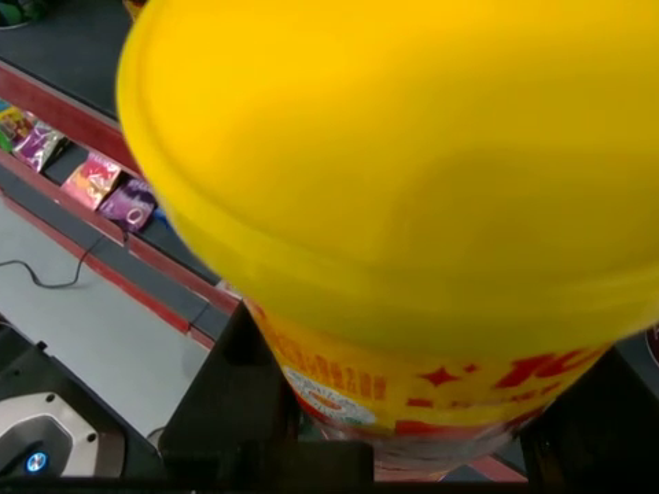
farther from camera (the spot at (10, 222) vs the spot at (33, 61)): the spot at (10, 222)
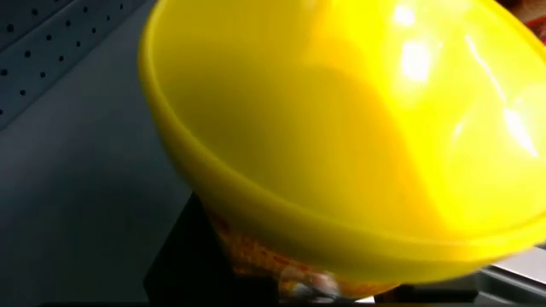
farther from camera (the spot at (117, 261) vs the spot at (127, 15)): the spot at (127, 15)
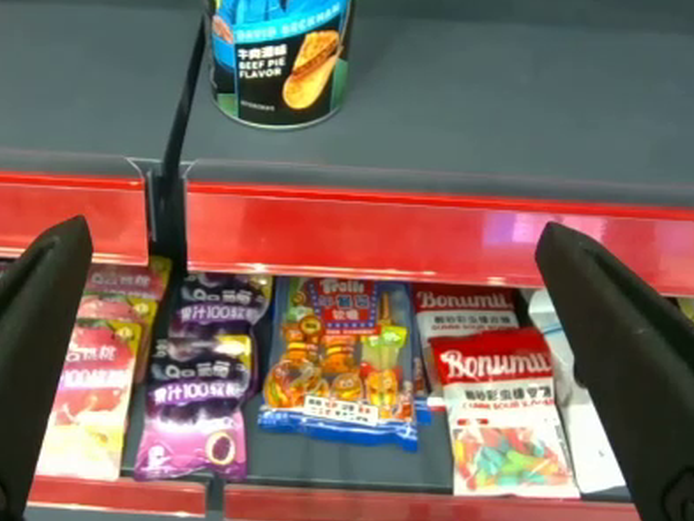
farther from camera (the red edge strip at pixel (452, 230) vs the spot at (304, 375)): the spot at (304, 375)
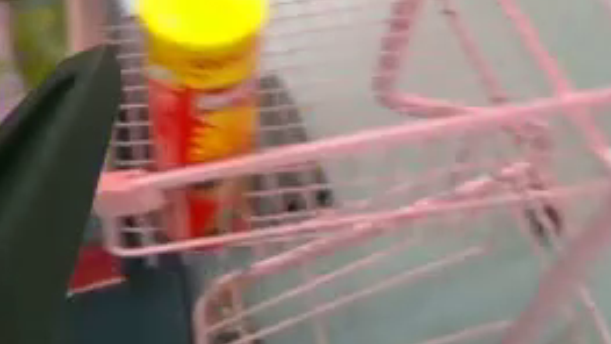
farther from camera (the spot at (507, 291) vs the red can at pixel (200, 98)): the spot at (507, 291)
